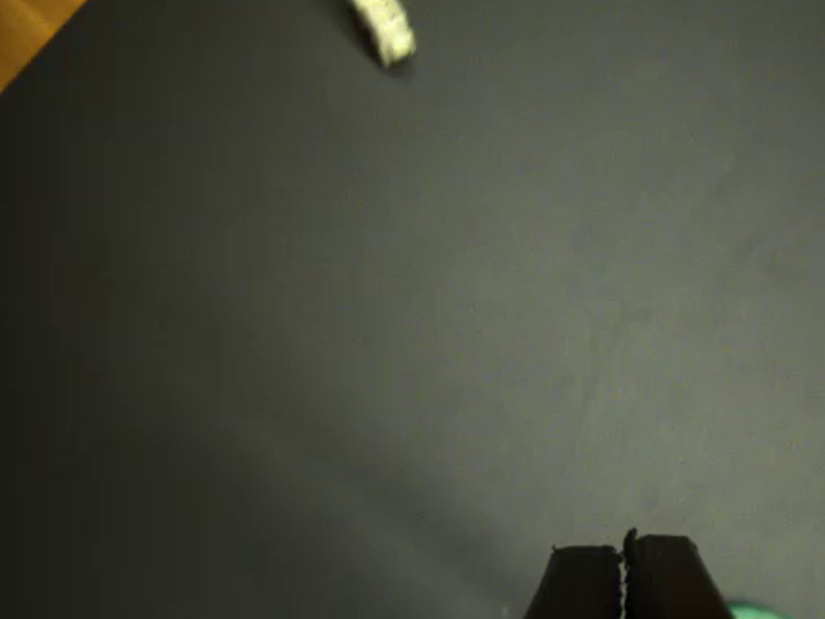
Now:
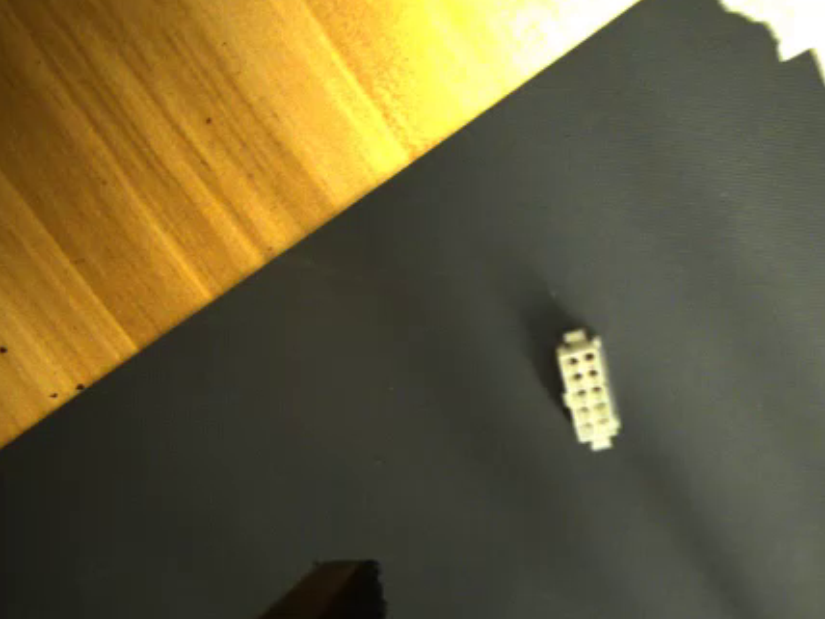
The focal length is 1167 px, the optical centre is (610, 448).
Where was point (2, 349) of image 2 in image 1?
out of view
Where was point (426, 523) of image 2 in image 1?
[284, 37]
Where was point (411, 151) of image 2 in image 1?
out of view
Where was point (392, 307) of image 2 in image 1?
out of view
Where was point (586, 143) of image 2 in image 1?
out of view
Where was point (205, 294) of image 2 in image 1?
out of view
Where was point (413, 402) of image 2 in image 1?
out of view
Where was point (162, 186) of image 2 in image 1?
out of view
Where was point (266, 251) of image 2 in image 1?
out of view
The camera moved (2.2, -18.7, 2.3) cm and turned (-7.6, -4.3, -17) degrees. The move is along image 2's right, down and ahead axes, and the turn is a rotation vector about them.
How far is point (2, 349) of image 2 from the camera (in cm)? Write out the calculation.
Match in image 1: out of view, so can't triangulate
Depth ≈ 26.8 cm
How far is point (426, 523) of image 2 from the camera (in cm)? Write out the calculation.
Match in image 1: (284, 37)
Lens distortion: small
With the camera's turn undone = (284, 37) rotated by (7.6, 4.3, 17) degrees = (521, -207)
Shift in y = -207 − 523 = -730 px
Pixels from centre = -207 − 448 = -655 px
Depth = (focal length × move down − pixels from centre × move ahead) ÷ shift = (1167 × (-18.7) − (-655) × 2.3) ÷ (-730) = (-21822.9 − (-1506.5)) ÷ (-730) = -20316.4 ÷ (-730) = 27.8 cm
